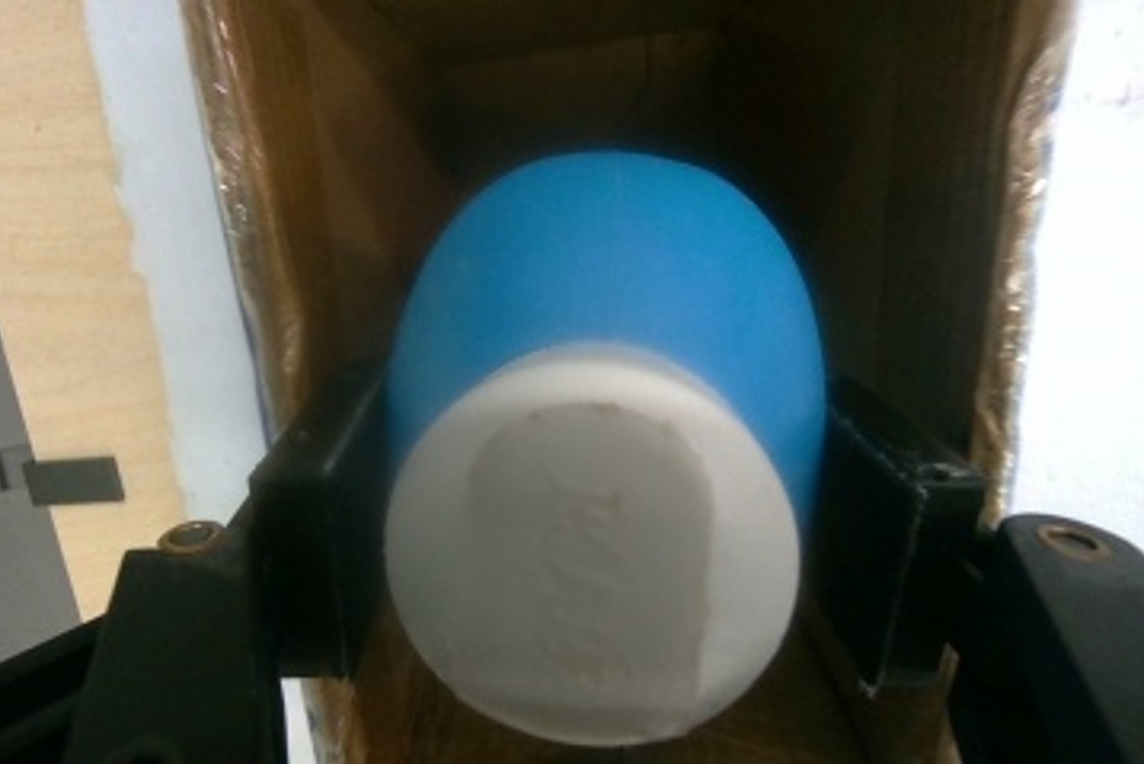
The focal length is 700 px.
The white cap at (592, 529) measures 42 mm across.
